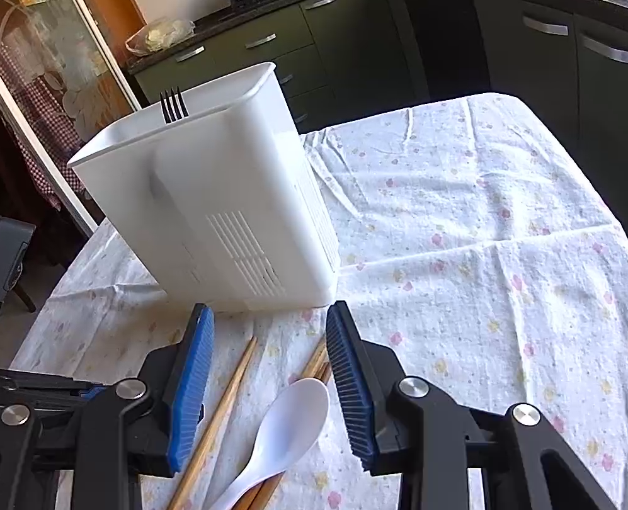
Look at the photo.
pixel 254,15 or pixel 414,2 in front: pixel 414,2
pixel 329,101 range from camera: 1828 mm
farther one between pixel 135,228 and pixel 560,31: pixel 560,31
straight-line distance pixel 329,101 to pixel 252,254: 1764 mm
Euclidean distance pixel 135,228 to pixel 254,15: 1649 mm
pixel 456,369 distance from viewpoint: 207 mm
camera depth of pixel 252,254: 242 mm
